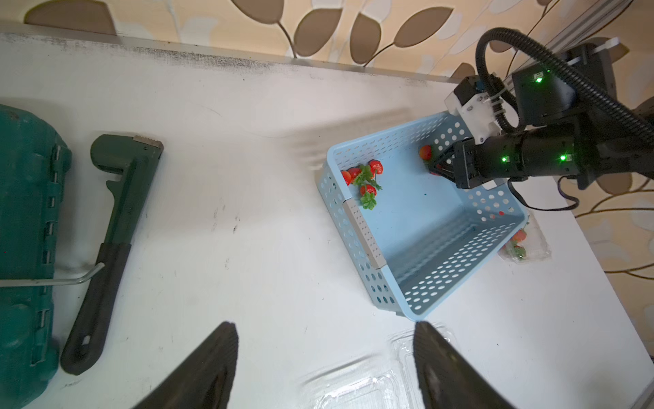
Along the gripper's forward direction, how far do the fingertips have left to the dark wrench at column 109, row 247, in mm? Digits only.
122
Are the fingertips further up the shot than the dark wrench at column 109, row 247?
no
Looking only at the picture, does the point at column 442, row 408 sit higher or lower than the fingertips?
lower
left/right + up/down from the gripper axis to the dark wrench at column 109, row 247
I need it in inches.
8.5 left; 2.1 down
